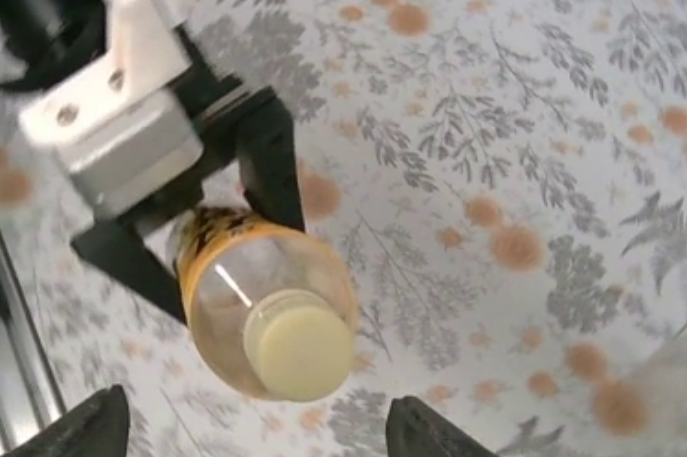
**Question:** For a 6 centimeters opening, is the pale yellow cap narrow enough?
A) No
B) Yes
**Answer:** B

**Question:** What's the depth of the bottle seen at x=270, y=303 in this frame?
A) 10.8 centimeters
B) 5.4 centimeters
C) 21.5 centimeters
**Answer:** C

